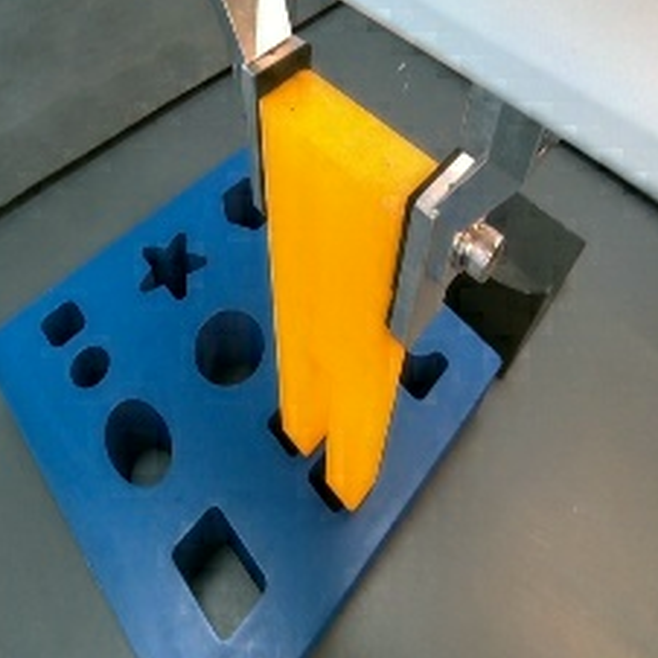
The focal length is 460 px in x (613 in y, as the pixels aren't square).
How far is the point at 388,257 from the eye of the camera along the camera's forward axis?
116 millimetres

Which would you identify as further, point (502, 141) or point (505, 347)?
point (505, 347)

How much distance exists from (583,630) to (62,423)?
0.305 metres

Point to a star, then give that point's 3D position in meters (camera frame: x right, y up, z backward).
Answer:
(170,263), at (-0.110, 0.034, -0.313)

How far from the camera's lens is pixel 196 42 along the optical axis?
461 mm

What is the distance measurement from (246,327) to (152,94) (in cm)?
25.6

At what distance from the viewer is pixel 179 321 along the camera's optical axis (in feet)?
0.910

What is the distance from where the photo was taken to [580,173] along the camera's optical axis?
0.450 metres

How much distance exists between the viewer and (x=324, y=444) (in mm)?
245

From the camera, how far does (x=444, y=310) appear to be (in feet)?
0.970

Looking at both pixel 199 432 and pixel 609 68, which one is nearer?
pixel 609 68

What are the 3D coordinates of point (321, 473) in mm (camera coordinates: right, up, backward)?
(-4, -61, -257)

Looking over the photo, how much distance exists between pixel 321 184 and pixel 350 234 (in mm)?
13

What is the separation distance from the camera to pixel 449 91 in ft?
1.633

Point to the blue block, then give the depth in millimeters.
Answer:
(112, 371), 259 millimeters

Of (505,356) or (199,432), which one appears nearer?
(199,432)

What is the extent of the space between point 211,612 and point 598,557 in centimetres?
23.3

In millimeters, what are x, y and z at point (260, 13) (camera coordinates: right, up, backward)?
(-18, 64, -122)

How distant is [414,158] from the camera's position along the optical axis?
11.6cm
